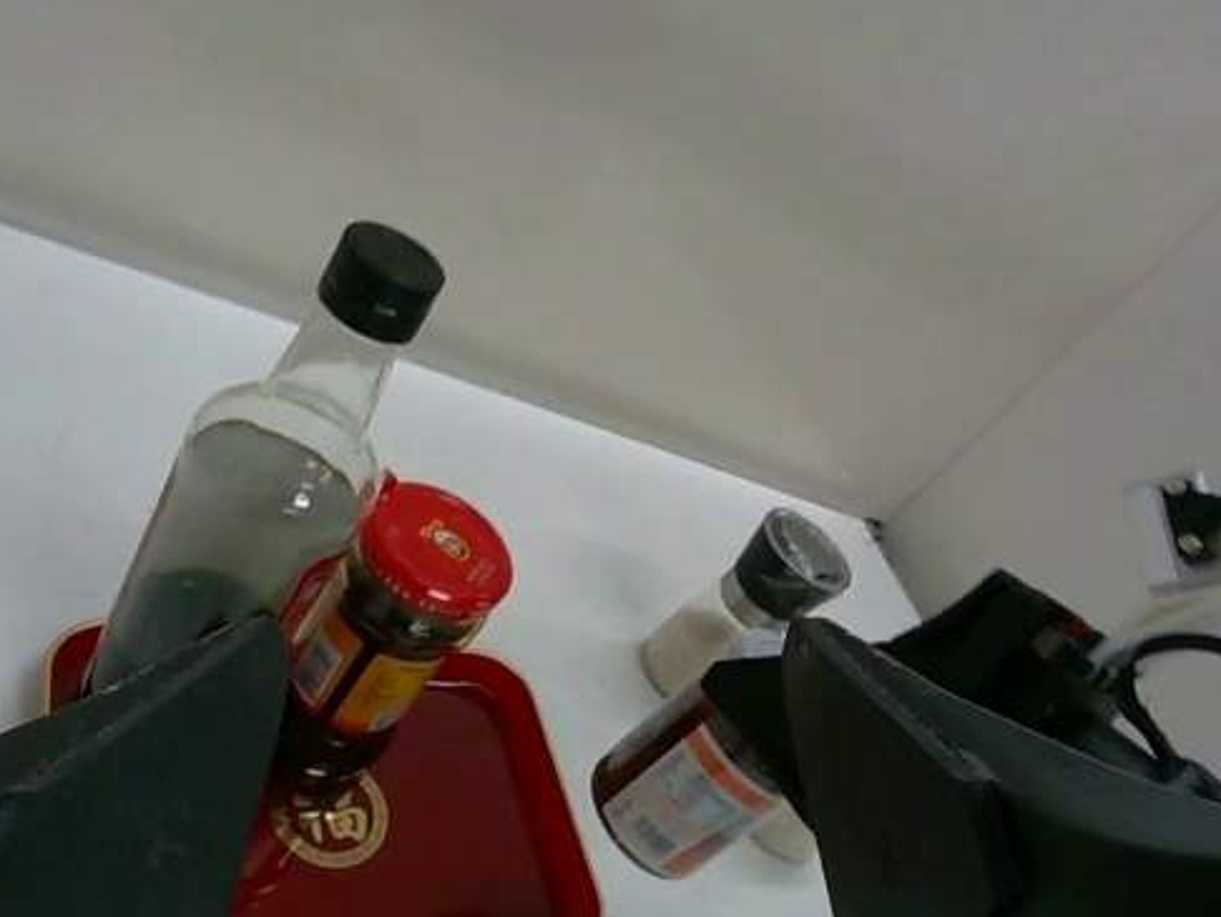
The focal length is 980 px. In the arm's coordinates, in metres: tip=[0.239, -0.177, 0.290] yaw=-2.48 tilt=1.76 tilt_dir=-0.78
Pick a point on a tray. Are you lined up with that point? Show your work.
Tray: at (448, 870)
Going straight down, the gripper lands: below the image
Offset right in the image: about 0.115 m
Offset up in the image: about 0.150 m
Image right, in the arm's axes = (cos(yaw), sin(yaw)) = (cos(-2.48), sin(-2.48)) = (-0.789, -0.614)
Image up, in the arm's axes = (-sin(yaw), cos(yaw)) = (0.614, -0.789)
Move = offset right * image right + offset up * image up = 0.115 * (-0.789, -0.614) + 0.150 * (0.614, -0.789) = (0.001, -0.189) m
Target = tip + move = (0.239, -0.177) + (0.001, -0.189) = (0.240, -0.366) m
Distance to move = sqrt(0.001^2 + (-0.189)^2) = 0.189 m
Lined up (within 0.02 m)? 0.189 >= 0.02, so no
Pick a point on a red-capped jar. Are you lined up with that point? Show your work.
Red-capped jar: at (425, 569)
Going straight down, the gripper lands: below the image
Offset right in the image: about 0.030 m
Offset up in the image: about 0.173 m
Image right, in the arm's axes = (cos(yaw), sin(yaw)) = (cos(-2.48), sin(-2.48)) = (-0.789, -0.614)
Image up, in the arm's axes = (-sin(yaw), cos(yaw)) = (0.614, -0.789)
Move = offset right * image right + offset up * image up = 0.030 * (-0.789, -0.614) + 0.173 * (0.614, -0.789) = (0.083, -0.155) m
Target = tip + move = (0.239, -0.177) + (0.083, -0.155) = (0.322, -0.332) m
Distance to move = sqrt(0.083^2 + (-0.155)^2) = 0.176 m
Lined up (within 0.02 m)? 0.176 >= 0.02, so no
